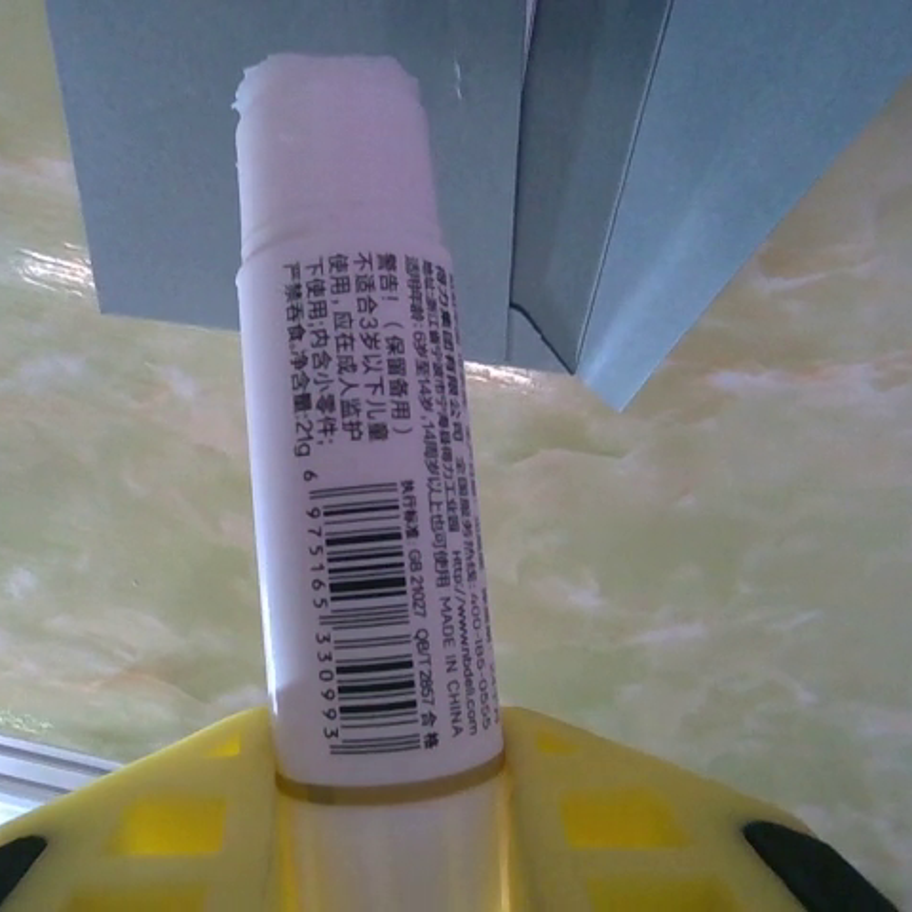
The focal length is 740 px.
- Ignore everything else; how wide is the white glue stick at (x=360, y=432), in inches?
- 0.9in.
